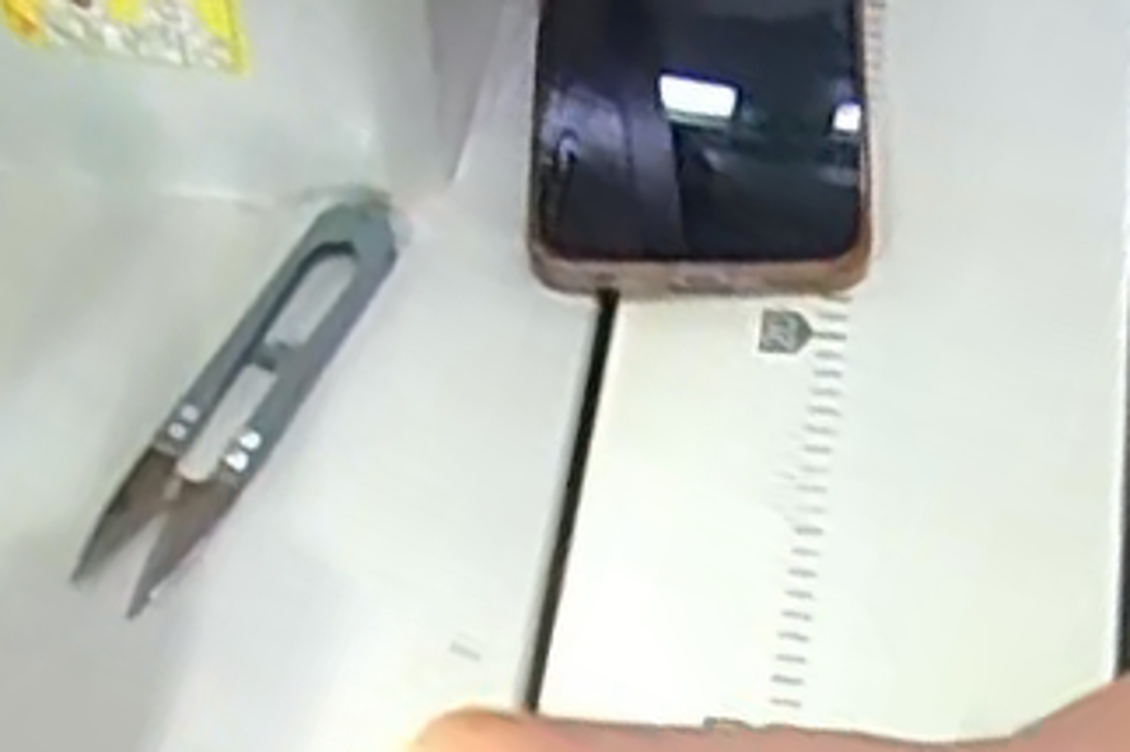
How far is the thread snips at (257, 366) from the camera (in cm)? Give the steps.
Opposite edges: (375, 196), (87, 582)
Real span ≈ 10.3 cm
Span in pixels = √((375 - 87)² + (582 - 196)²) = 482 px
Focal length ≈ 2040 px
Distance from the camera = focal length × real span / span in pixels = 2040 × 10.3 / 482 = 43.6 cm
